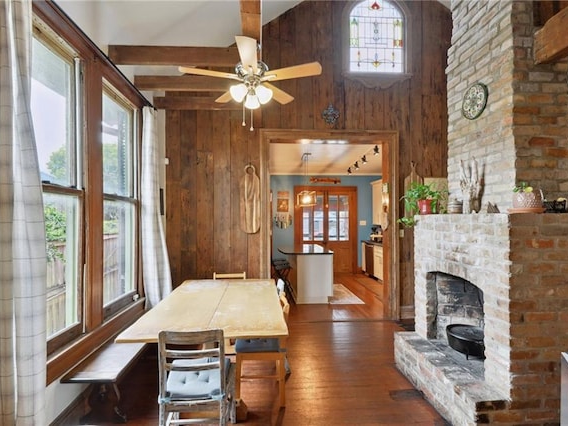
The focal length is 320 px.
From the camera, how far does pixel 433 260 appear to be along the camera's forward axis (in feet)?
9.77

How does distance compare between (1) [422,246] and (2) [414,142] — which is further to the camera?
(2) [414,142]

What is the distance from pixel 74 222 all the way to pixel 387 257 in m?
3.81

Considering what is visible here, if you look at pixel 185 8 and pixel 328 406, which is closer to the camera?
pixel 328 406

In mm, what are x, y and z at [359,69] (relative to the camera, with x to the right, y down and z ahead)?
(1060, -2019, 4567)

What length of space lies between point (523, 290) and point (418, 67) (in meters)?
3.59

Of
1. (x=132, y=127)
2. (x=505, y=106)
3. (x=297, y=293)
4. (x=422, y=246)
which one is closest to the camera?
(x=505, y=106)

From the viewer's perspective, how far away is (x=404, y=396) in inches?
105

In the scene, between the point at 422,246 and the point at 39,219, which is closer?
the point at 39,219

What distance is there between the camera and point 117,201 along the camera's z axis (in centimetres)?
329

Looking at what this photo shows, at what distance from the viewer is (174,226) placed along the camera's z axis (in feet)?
14.6

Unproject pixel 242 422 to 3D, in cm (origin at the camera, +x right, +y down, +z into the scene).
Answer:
(-30, 151, 233)

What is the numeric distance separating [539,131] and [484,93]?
0.52 meters

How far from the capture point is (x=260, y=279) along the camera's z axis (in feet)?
13.4

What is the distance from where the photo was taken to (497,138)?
250cm

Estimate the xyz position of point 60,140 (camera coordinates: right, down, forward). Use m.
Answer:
(-1.63, -0.53, 2.32)

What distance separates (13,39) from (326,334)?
3862mm

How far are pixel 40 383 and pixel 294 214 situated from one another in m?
6.87

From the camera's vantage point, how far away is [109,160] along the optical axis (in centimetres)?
321

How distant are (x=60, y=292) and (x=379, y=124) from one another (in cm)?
414

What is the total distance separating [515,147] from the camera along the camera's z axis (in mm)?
2345

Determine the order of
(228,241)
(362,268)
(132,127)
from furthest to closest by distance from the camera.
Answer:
(362,268)
(228,241)
(132,127)

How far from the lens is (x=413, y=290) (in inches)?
182
